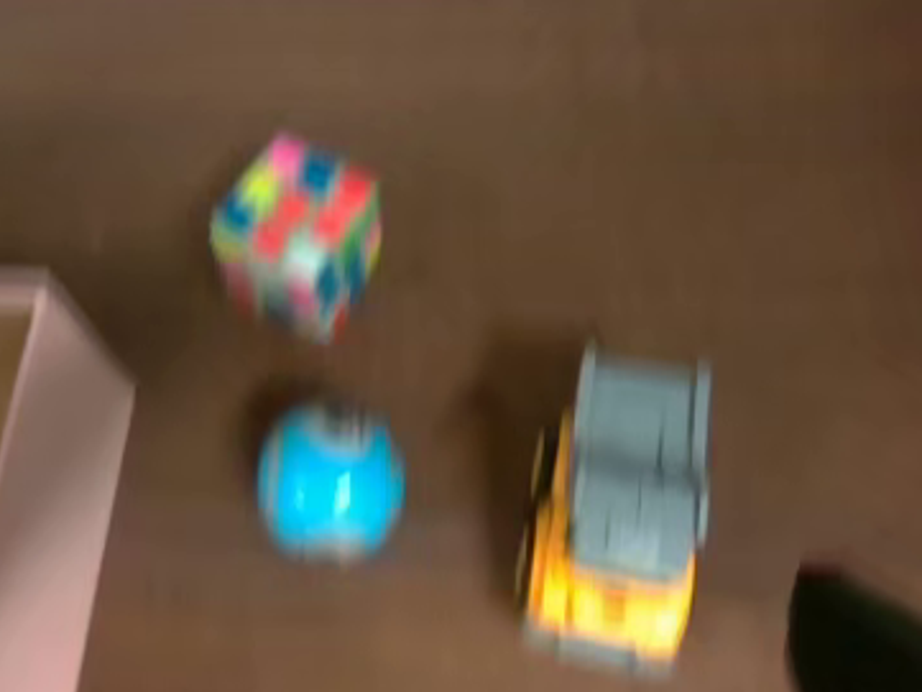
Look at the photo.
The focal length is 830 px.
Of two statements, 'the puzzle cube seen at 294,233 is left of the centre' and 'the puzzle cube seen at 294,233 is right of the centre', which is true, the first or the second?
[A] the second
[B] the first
B
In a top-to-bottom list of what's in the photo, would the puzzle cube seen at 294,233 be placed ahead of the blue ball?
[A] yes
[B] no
A
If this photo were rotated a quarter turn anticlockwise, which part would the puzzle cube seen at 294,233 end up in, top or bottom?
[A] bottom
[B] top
A
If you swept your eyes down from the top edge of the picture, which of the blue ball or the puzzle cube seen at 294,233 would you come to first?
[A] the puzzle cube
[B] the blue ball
A
